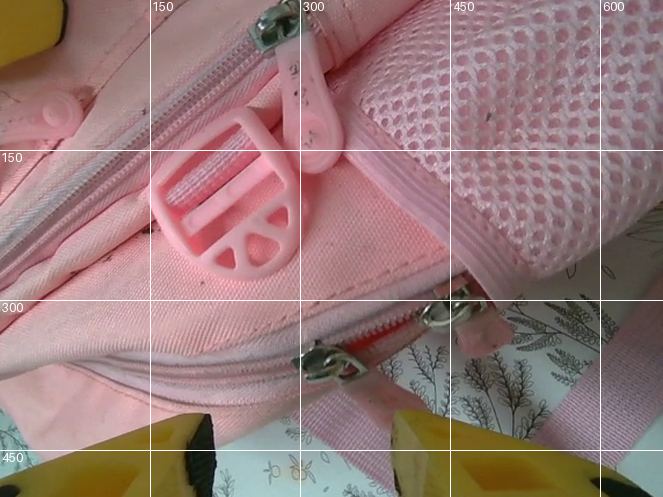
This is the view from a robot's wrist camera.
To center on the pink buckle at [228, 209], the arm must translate left.
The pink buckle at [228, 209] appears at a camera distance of 4.2 inches.
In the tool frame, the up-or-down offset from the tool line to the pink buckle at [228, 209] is 1.5 inches up.
